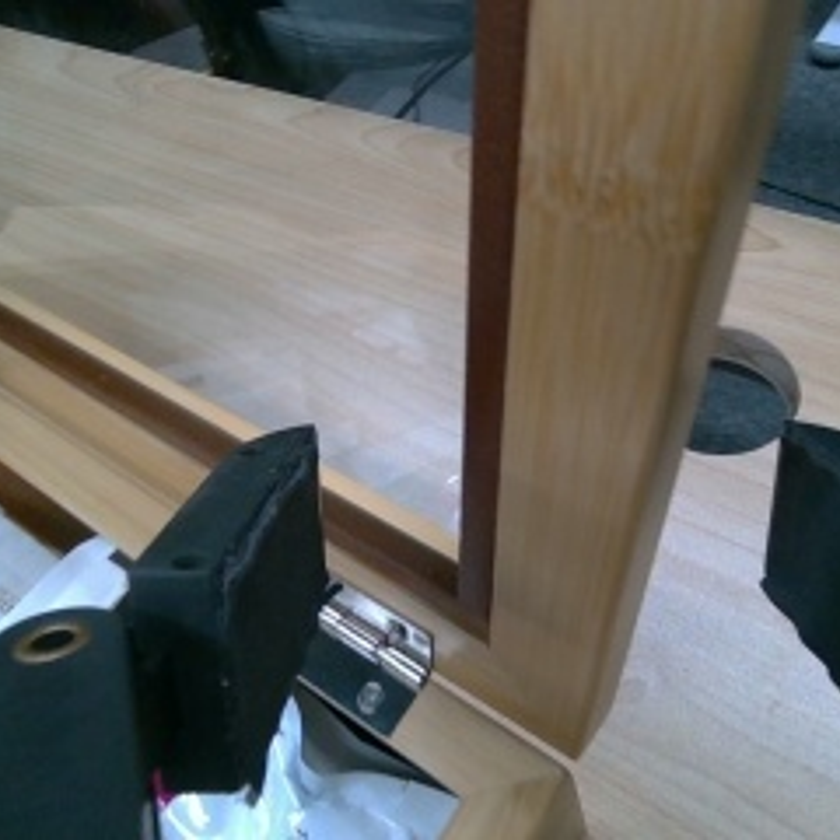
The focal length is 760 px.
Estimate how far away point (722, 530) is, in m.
0.213
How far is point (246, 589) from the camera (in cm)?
7.0
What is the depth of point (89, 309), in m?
0.303
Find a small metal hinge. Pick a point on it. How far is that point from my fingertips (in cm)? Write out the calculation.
Where the fingertips would meet: at (541, 464), depth ≈ 11.2 cm
Small metal hinge: at (376, 649), depth ≈ 13.2 cm
Ahead = object depth - fingertip depth = 13.2 - 11.2 = 2.0 cm
Right of the fingertips ≈ -2.7 cm
Down from the fingertips ≈ 3.3 cm
Straight-line distance = √(ahead² + right² + down²) = √(2.0² + (-2.7)² + 3.3²) = 4.7 cm
